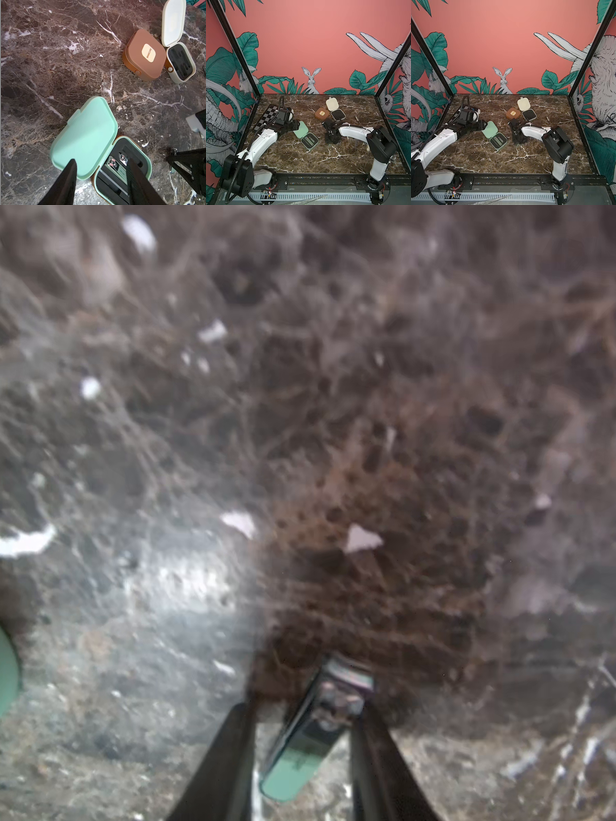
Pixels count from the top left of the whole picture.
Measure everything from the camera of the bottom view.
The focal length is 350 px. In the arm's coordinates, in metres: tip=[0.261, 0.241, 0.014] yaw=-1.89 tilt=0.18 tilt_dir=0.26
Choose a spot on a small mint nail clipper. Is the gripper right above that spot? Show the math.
Small mint nail clipper: pixel (314, 733)
Where the gripper would land: (302, 718)
Error right in the image ≈ 0.003 m
Error up in the image ≈ 0.002 m
Image right, in the arm's axes = (cos(yaw), sin(yaw)) = (cos(-1.89), sin(-1.89)) = (-0.314, -0.949)
Image up, in the arm's axes = (-sin(yaw), cos(yaw)) = (0.949, -0.314)
Move = error right × image right + error up × image up = 0.003 × (-0.314, -0.949) + 0.002 × (0.949, -0.314) = (0.001, -0.003) m
New position = tip + move = (0.261, 0.241) + (0.001, -0.003) = (0.262, 0.238) m
Distance to move = √(0.001² + (-0.003)²) = 0.003 m
Lined up (within 0.02 m)? 0.003 < 0.02, so yes
